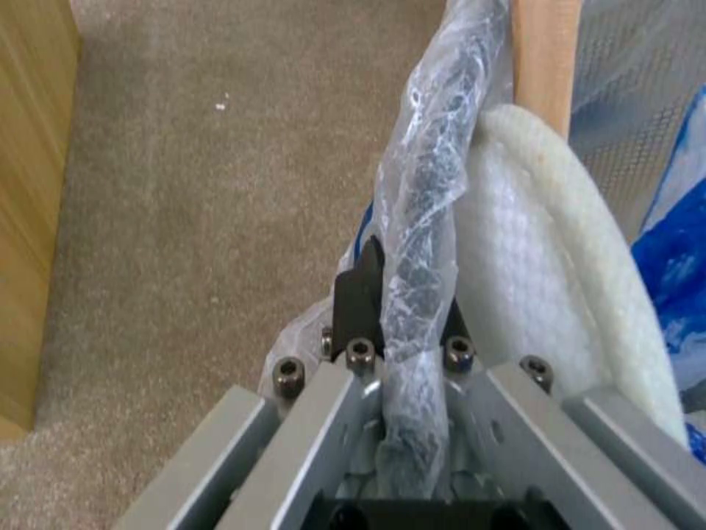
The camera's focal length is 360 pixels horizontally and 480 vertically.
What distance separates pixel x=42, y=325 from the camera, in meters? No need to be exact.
The camera is 0.31 m from pixel x=42, y=325.
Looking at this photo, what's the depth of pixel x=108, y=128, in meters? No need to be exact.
About 0.42 m.
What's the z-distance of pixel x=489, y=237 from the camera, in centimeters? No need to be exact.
About 12 cm from the camera.
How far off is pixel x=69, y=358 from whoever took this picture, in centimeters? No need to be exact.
31 cm, roughly.
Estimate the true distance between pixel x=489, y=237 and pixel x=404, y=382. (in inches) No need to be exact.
That's roughly 2 in.
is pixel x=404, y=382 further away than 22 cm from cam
no
